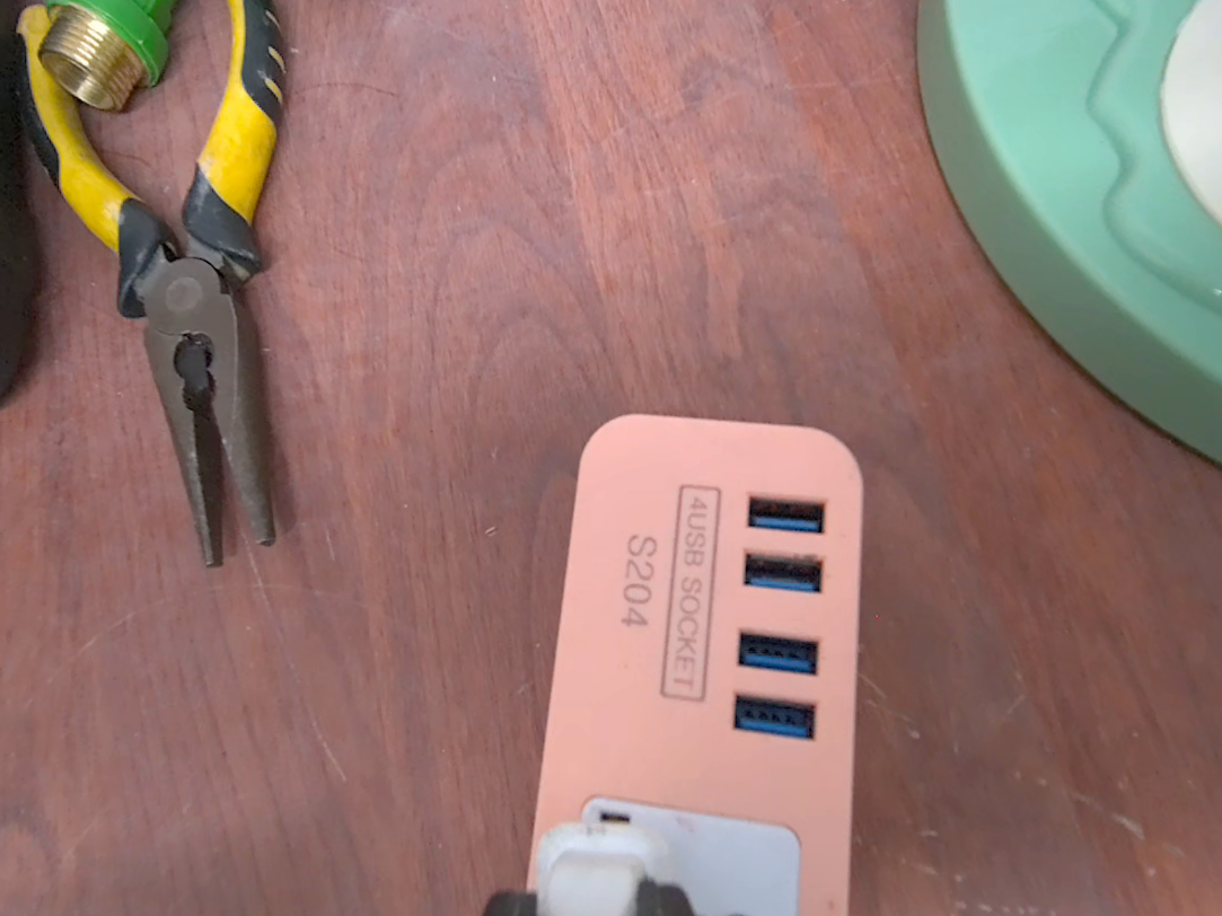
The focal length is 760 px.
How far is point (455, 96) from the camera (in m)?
0.208
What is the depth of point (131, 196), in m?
0.196
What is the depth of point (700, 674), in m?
0.117
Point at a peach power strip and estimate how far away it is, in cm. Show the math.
Pixel: (699, 727)
Opposite edges: (538, 800), (851, 808)
Size in the image = √((851 − 538)² + (808 − 800)²) = 313 px
Physical size ≈ 4.5 cm
Distance = focal length × physical size / size in the image = 760 × 4.5 / 313 = 10.9 cm
